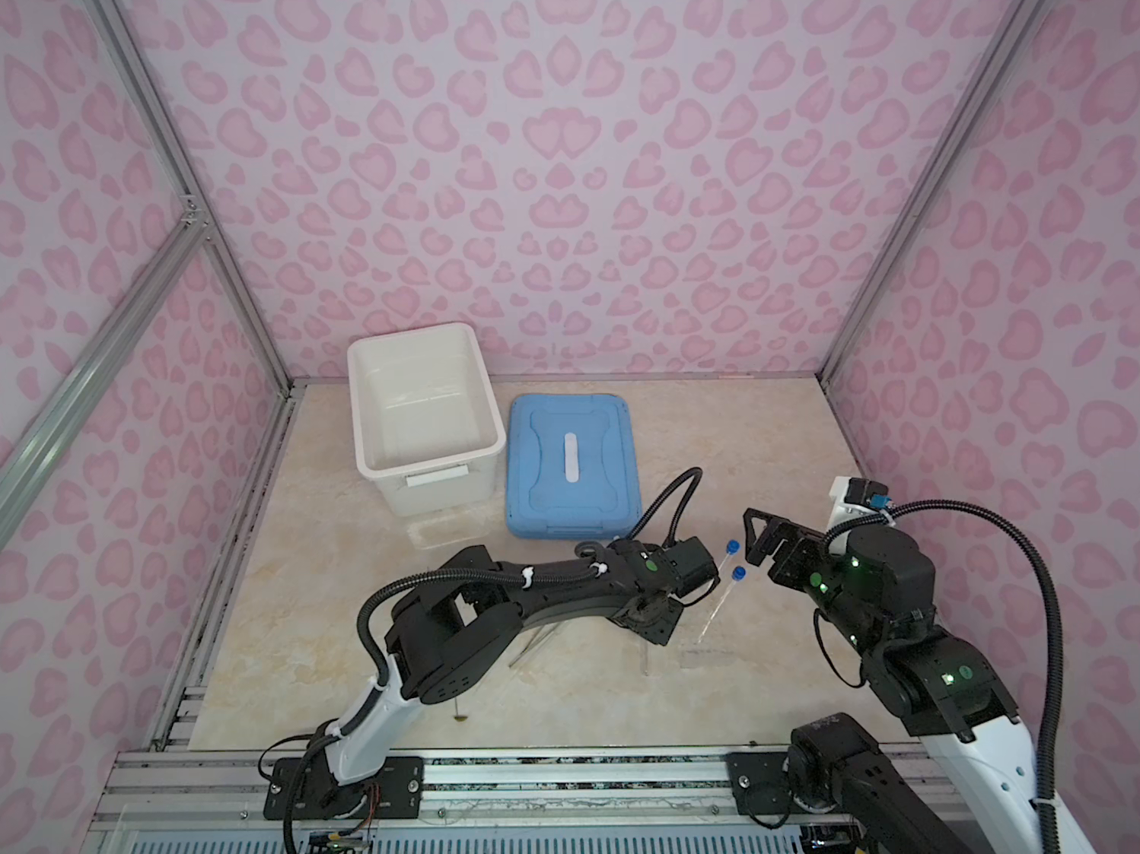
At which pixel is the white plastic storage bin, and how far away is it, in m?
(426, 423), 1.158 m
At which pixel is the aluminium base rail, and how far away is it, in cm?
(672, 791), 76.0 cm
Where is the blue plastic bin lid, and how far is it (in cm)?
(570, 458), 107.9 cm
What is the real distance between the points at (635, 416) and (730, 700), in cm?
54.4
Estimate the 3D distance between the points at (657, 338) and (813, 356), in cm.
35.7
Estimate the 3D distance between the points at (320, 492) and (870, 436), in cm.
108.1
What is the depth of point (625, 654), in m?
0.858
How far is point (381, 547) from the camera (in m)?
0.982
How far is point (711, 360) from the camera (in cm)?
124.0
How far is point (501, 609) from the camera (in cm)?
50.0
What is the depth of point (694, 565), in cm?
69.7
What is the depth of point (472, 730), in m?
0.801
